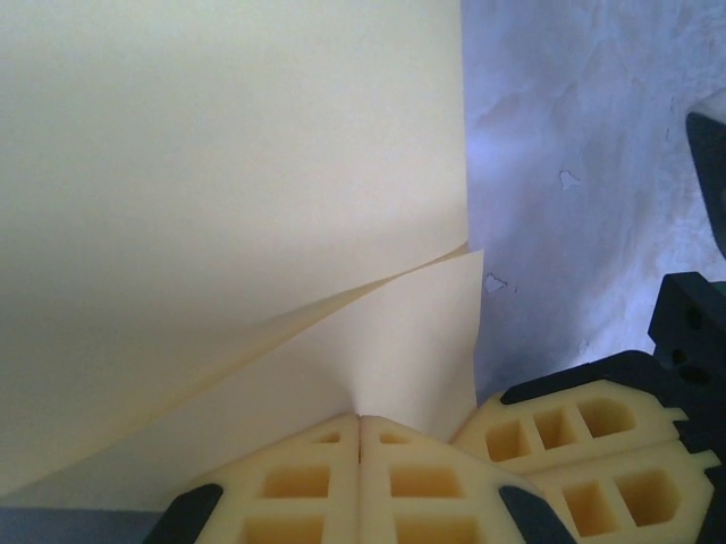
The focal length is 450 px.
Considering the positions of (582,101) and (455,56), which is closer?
(455,56)

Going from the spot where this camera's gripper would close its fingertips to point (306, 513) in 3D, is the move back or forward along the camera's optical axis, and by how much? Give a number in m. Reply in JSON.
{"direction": "back", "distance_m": 0.034}

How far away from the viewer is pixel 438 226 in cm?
10.5

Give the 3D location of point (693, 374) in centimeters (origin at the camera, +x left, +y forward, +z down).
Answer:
(-8.2, 10.7, 2.4)

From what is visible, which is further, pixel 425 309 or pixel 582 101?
pixel 582 101

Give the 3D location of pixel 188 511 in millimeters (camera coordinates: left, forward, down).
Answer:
(22, 58, 31)

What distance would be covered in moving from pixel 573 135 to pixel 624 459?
0.103 metres

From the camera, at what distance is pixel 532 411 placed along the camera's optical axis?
0.113 m

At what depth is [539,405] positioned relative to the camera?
114 mm

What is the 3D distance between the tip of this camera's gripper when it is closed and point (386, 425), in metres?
0.012

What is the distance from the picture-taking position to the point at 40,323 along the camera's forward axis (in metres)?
0.054

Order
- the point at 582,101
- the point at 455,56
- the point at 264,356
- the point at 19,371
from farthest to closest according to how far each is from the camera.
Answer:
the point at 582,101 > the point at 455,56 > the point at 264,356 > the point at 19,371

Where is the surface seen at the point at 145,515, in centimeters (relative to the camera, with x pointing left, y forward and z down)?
(3.1, 6.5, 3.5)

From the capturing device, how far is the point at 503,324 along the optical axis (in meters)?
0.134

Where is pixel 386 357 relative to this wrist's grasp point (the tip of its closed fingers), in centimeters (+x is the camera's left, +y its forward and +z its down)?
(-0.6, 0.3, -1.7)

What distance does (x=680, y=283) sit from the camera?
0.399 feet

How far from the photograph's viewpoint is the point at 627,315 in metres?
0.218

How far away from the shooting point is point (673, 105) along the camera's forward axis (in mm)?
218

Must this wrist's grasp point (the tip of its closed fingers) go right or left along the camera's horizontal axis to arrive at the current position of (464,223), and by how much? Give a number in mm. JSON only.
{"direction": "right", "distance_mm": 27}

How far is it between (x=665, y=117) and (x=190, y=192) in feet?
0.773

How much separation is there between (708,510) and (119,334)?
10.5 centimetres

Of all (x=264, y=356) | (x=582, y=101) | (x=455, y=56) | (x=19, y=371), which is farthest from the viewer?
(x=582, y=101)

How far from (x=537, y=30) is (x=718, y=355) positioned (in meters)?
0.097

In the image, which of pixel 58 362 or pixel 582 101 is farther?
pixel 582 101

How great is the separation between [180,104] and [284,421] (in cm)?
5.4

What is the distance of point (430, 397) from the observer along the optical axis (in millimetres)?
110

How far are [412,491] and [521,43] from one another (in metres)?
0.113
